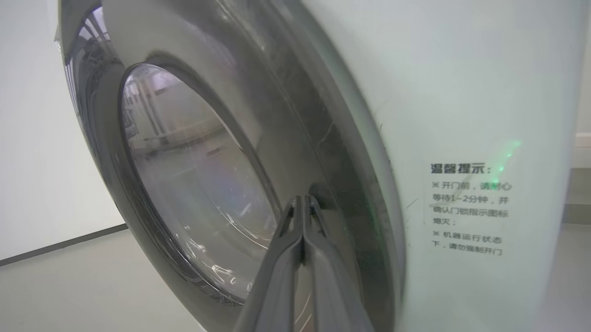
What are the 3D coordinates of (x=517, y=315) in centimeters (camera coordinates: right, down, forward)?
(10.8, 7.2, 10.3)

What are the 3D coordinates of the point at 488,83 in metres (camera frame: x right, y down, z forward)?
(0.073, -0.031, 0.082)

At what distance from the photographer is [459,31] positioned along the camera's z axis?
8.2cm

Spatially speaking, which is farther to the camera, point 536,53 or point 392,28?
point 392,28

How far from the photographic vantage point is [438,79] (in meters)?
0.092

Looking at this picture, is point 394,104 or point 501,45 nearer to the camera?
point 501,45

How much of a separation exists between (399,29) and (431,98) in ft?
0.106

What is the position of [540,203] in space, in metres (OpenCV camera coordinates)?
(0.097, 0.015, 0.085)

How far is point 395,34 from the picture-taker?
9.5 cm

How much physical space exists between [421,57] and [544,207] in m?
0.077

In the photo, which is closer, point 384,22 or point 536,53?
point 536,53

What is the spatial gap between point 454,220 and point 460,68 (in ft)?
0.212

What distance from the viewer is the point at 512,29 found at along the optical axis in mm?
73

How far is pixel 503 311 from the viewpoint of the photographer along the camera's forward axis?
10.6 centimetres

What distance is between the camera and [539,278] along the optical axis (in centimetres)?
9.3

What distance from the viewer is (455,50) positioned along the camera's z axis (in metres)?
0.086

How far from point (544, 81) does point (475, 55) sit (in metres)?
0.024

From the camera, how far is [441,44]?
88 mm

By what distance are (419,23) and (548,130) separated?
61 millimetres

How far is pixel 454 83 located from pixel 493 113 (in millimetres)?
19

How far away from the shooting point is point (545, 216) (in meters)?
0.086
